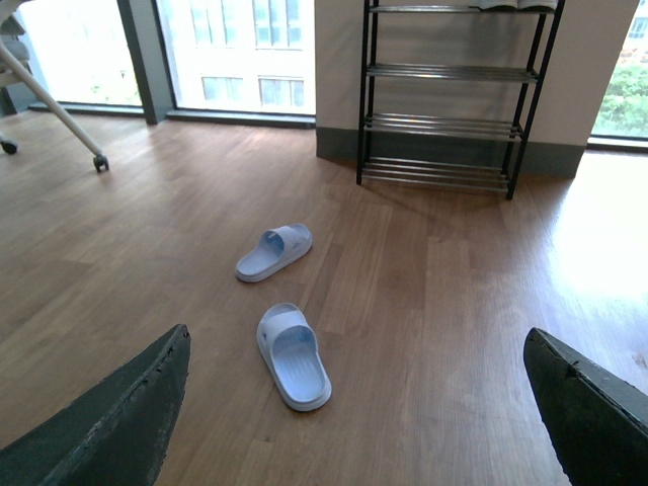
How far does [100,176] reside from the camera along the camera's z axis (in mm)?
1442

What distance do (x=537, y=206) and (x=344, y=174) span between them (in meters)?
0.638

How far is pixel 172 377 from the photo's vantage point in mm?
88

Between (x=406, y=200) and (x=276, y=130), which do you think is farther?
(x=276, y=130)

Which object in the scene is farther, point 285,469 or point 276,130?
point 276,130

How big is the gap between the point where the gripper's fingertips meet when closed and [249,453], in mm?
588

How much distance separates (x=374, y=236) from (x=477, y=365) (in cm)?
46.8

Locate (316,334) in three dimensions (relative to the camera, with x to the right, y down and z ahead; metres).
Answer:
(-0.015, 0.171, 0.795)

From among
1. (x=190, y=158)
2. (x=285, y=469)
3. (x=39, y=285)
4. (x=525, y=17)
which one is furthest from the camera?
(x=190, y=158)

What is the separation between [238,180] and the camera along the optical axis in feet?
4.641

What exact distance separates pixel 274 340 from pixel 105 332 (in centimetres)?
35.3

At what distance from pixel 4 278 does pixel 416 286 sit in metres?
0.960

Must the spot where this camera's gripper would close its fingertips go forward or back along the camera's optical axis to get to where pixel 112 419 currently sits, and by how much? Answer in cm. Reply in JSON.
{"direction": "back", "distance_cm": 3.2}

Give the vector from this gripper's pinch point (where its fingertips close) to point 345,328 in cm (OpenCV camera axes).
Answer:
(3.5, 13.9, 70.5)

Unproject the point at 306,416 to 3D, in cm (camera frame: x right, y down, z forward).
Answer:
(-2.9, 27.3, 65.0)

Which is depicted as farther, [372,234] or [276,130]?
[276,130]

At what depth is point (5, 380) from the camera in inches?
27.57

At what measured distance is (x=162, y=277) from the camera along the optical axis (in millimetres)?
943

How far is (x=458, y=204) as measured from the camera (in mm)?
1256

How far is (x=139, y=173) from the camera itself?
1461 mm

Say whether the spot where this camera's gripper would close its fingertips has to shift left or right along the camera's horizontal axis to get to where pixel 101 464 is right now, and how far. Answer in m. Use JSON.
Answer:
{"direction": "left", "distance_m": 0.045}

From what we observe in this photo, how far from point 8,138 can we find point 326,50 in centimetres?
140.9

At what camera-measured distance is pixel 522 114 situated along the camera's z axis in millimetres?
1300

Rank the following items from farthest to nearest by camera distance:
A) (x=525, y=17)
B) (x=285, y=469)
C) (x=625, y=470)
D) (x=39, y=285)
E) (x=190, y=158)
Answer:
1. (x=190, y=158)
2. (x=525, y=17)
3. (x=39, y=285)
4. (x=285, y=469)
5. (x=625, y=470)

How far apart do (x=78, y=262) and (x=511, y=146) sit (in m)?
1.341

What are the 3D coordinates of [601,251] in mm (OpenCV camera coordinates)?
(721, 10, 1036)

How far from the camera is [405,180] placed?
1399 millimetres
